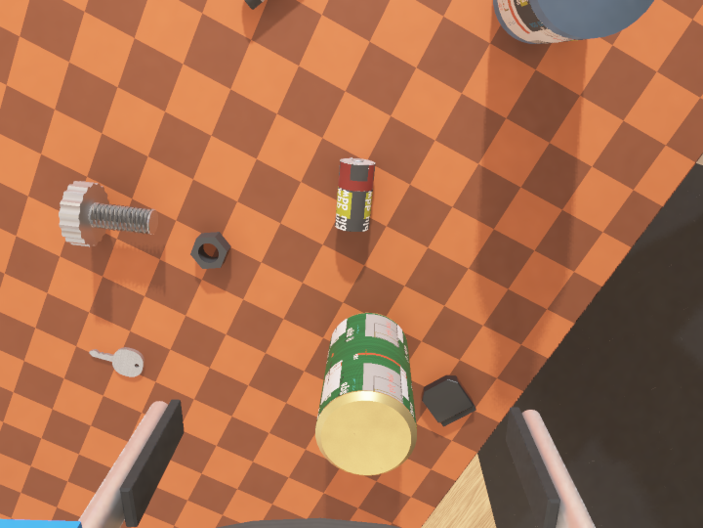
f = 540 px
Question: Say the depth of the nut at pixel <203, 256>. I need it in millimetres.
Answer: I'd say 434 millimetres.

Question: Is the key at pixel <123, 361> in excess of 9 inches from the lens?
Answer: yes

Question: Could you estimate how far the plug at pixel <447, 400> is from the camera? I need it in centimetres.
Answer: The plug at pixel <447, 400> sits about 46.6 centimetres away.

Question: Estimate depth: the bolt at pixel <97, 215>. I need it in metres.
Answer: 0.399 metres, roughly.

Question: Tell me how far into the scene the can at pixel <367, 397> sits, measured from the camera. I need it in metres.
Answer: The camera is 0.340 metres from the can at pixel <367, 397>.

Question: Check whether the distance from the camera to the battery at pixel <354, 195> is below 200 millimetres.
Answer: no

